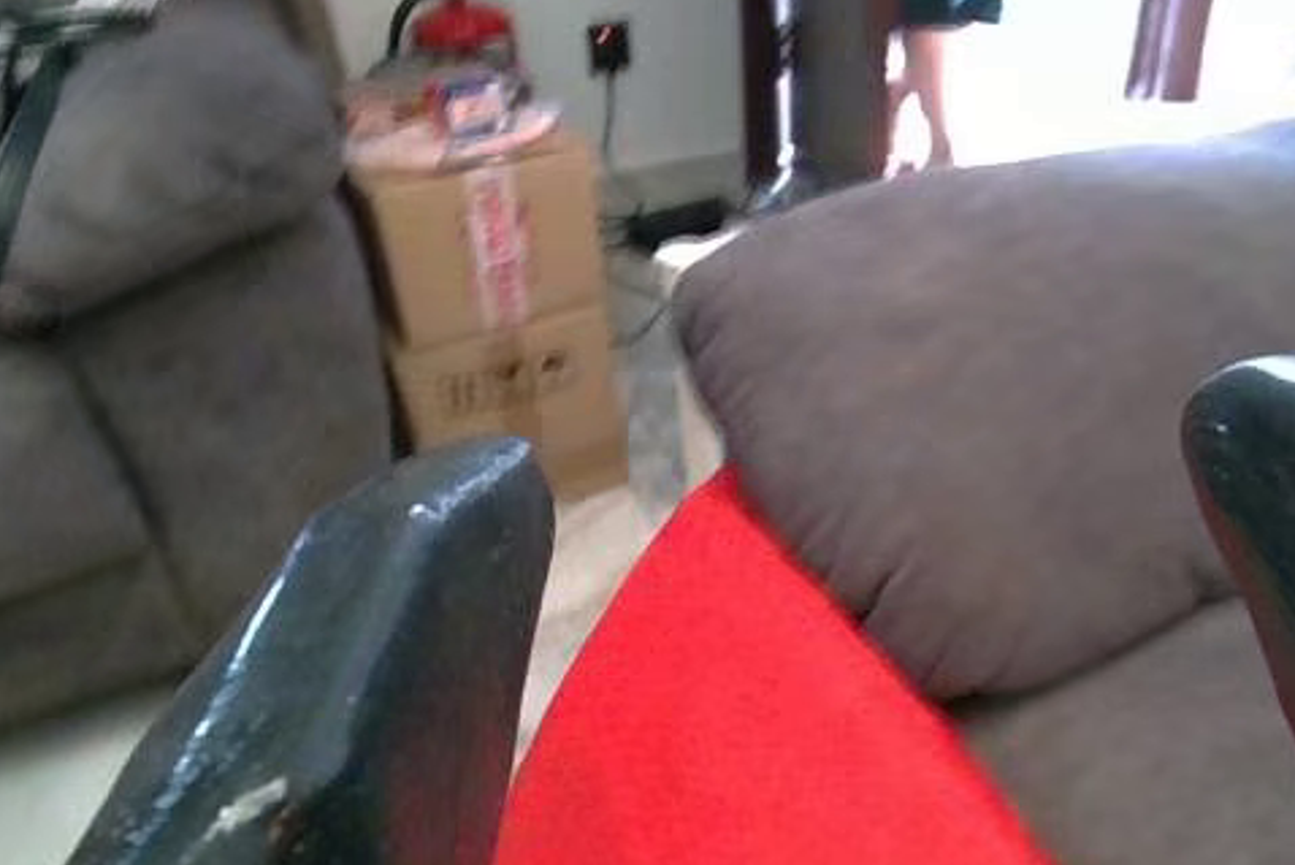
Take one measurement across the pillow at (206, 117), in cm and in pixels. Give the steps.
Physical span ≈ 23.0 cm
Edge pixels: (25, 196), (316, 70)
Apparent span = √((316 - 25)² + (196 - 70)²) = 317 px
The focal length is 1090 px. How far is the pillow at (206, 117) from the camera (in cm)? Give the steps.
Distance = focal length × physical span / apparent span = 1090 × 23.0 / 317 = 79.1 cm
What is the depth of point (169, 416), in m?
0.846
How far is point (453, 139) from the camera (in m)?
1.042
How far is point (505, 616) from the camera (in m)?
0.086
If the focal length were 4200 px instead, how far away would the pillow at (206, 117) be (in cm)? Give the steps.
Distance = focal length × physical span / apparent span = 4200 × 23.0 / 317 = 304.7 cm
